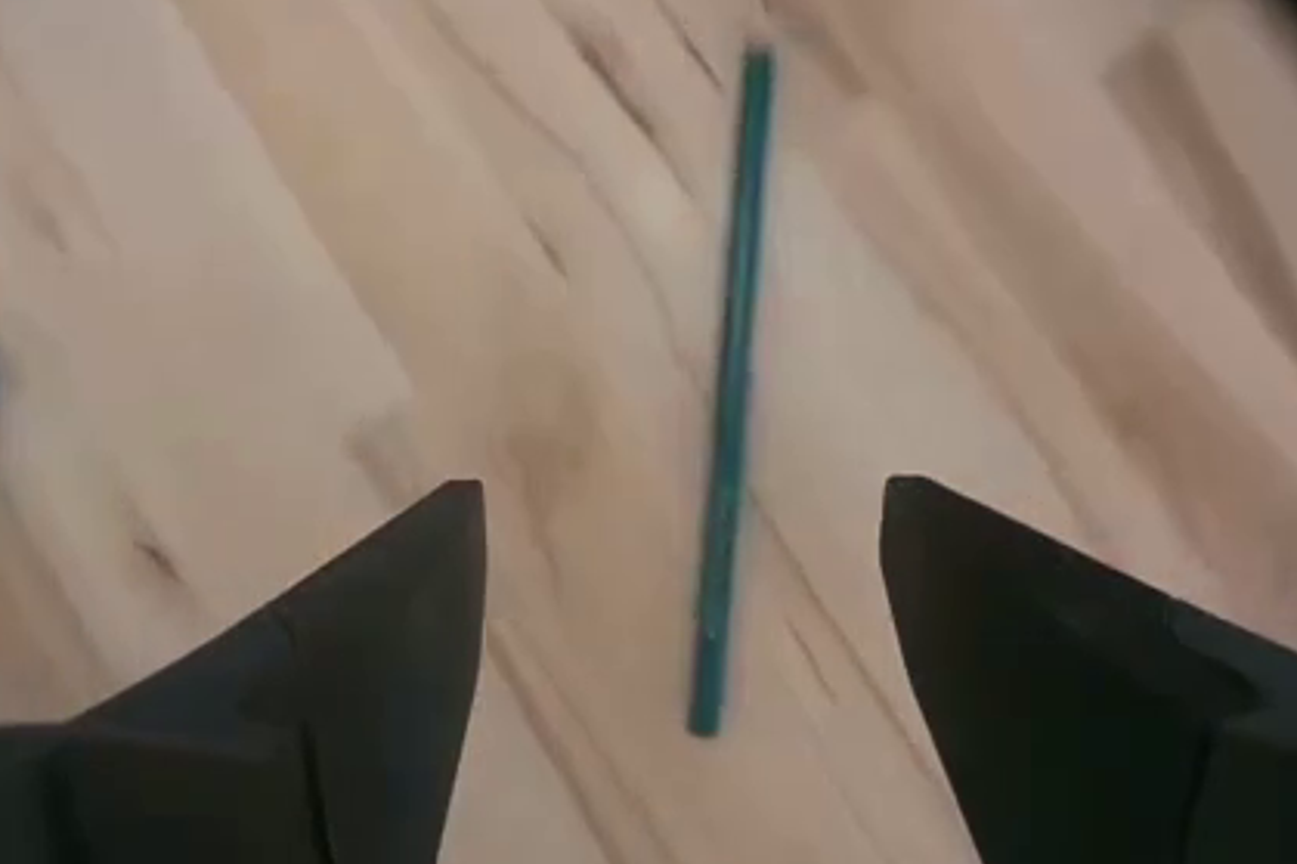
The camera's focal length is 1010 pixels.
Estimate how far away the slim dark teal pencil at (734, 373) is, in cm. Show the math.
Real span: about 16.1 cm
Edge pixels: (704, 736), (762, 47)
Span in the image = sqrt((762 - 704)^2 + (736 - 47)^2) = 691 px
Distance = focal length * real span / span in the image = 1010 * 16.1 / 691 = 23.5 cm
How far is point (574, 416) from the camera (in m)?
0.23
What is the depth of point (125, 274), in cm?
24.2
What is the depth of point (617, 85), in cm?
24.2
